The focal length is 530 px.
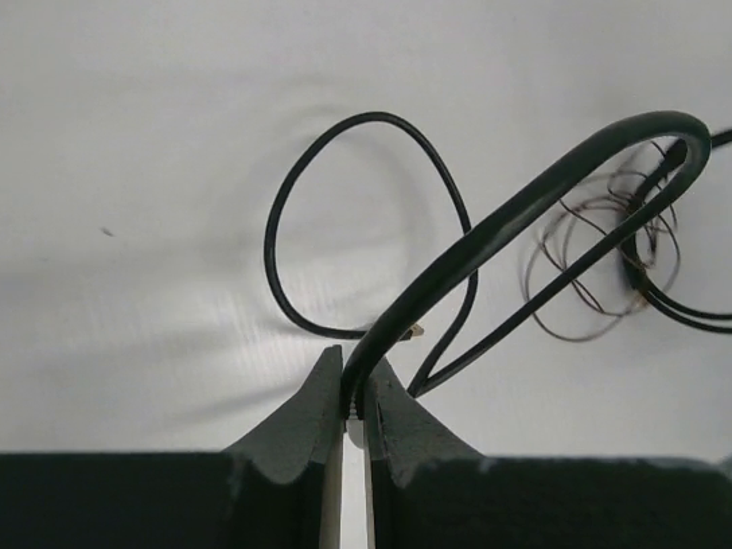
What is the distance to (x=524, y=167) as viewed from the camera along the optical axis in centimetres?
38.9

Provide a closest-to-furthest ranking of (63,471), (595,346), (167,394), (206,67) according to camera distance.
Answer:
(63,471) < (167,394) < (206,67) < (595,346)

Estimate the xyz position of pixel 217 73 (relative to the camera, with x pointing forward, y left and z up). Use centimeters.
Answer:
(31.1, 8.9, 11.8)

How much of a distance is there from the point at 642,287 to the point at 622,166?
98mm

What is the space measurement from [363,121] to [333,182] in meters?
0.047

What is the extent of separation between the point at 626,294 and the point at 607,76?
175mm

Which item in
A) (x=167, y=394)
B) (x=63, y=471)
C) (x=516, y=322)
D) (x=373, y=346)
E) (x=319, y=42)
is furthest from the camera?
(x=516, y=322)

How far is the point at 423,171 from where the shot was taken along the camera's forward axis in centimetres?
35.7

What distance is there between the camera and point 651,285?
42.5 centimetres

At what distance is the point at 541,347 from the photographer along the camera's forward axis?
38.2 cm

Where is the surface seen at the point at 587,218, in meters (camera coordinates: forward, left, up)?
(0.408, -0.167, 0.042)

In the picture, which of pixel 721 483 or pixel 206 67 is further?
pixel 206 67

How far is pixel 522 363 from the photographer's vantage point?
0.375m

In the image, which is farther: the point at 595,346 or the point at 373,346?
the point at 595,346

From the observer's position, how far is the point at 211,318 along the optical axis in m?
0.296

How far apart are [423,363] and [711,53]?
398 mm

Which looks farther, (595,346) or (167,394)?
(595,346)

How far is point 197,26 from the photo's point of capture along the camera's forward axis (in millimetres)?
309

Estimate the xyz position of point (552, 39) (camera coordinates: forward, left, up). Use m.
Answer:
(0.411, -0.140, 0.179)

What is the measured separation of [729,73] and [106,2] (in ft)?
1.687

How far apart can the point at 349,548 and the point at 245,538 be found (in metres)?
0.315

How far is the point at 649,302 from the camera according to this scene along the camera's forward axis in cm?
42.5

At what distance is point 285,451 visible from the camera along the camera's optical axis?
7.6 cm
